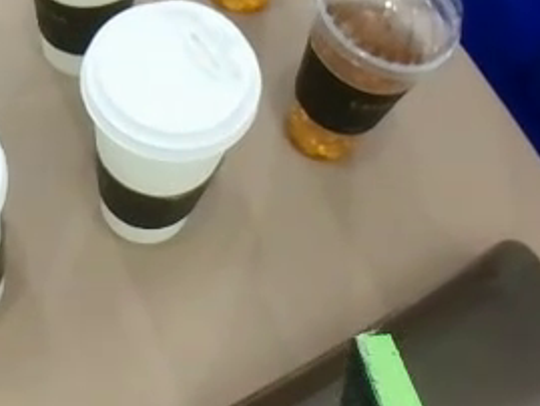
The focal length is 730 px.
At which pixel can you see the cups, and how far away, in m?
(169,113), 0.334 m

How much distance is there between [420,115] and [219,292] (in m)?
0.228

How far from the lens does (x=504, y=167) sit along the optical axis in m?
0.583

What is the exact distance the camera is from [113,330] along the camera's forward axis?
451 mm

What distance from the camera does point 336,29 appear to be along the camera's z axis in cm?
40.6

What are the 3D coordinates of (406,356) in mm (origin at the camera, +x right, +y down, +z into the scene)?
(95, 105, 488)

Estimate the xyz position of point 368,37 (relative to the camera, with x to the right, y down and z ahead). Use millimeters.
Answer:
(57, -92, 401)

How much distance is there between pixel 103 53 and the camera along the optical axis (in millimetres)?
341

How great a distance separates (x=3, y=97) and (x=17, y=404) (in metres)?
0.222

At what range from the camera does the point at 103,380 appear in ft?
1.429

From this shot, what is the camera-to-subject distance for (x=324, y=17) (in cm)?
40.9

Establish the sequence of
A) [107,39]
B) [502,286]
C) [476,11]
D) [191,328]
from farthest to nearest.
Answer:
1. [476,11]
2. [502,286]
3. [191,328]
4. [107,39]

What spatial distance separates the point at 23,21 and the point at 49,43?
5.7 centimetres

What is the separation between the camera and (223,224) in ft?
1.641

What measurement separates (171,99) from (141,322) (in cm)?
17.8

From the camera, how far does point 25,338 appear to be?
1.422 ft

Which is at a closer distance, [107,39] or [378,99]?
[107,39]

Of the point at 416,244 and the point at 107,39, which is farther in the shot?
the point at 416,244
